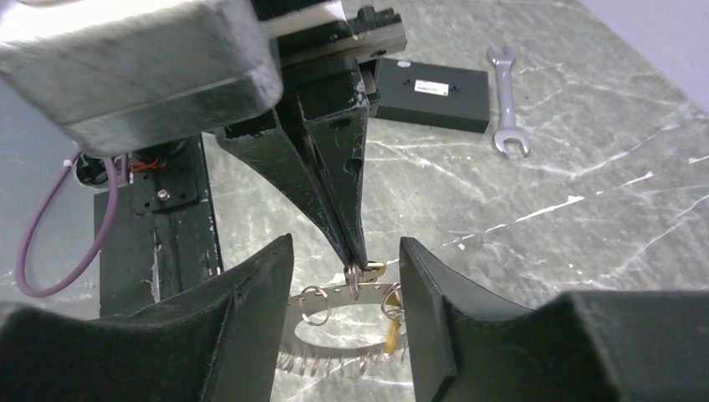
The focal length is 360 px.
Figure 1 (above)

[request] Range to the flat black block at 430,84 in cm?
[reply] 50.7
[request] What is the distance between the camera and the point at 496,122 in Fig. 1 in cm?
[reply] 50.6
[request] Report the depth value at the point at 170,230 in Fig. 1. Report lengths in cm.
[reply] 40.3
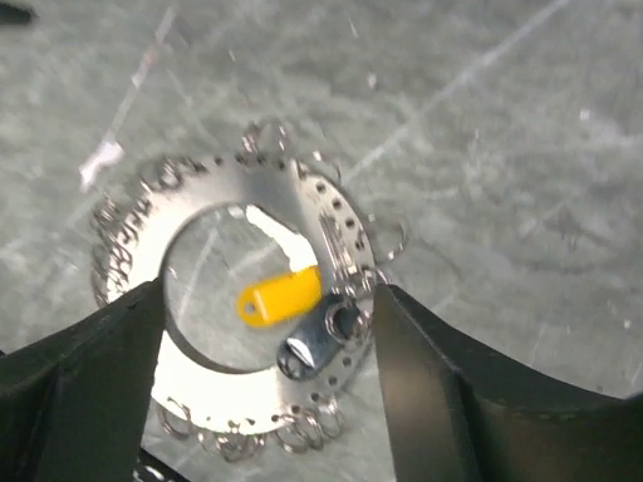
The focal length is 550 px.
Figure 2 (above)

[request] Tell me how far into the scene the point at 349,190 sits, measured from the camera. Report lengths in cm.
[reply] 27.1
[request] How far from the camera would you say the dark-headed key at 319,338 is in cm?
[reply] 26.7
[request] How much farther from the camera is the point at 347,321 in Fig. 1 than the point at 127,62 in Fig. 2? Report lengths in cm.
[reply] 7.2
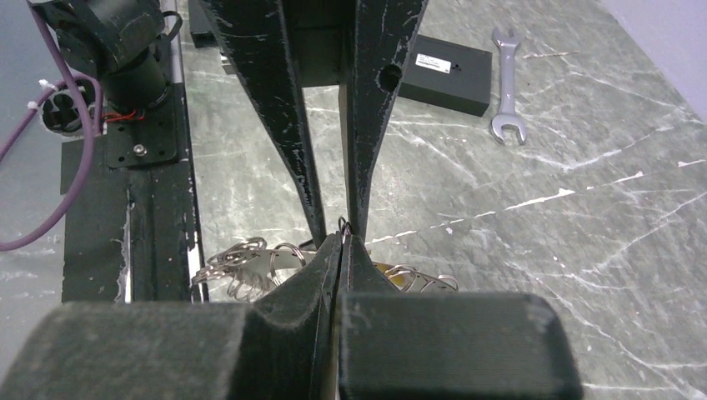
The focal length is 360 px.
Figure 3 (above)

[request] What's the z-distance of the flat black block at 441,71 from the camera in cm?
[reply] 47.5
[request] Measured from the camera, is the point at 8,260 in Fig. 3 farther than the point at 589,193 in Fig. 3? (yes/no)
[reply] no
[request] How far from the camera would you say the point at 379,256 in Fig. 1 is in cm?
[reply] 39.9
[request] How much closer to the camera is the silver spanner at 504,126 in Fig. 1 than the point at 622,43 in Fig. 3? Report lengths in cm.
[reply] 9.2
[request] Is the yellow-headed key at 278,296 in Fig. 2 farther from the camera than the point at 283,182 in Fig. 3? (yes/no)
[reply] no
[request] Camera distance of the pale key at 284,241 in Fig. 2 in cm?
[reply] 27.5
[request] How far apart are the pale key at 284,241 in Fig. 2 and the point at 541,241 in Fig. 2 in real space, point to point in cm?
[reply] 12.2
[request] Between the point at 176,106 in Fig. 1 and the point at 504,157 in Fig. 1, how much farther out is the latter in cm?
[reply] 40.9
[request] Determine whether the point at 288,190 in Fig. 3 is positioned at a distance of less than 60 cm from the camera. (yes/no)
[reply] yes
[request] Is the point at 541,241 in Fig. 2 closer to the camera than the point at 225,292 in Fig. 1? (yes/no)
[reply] no
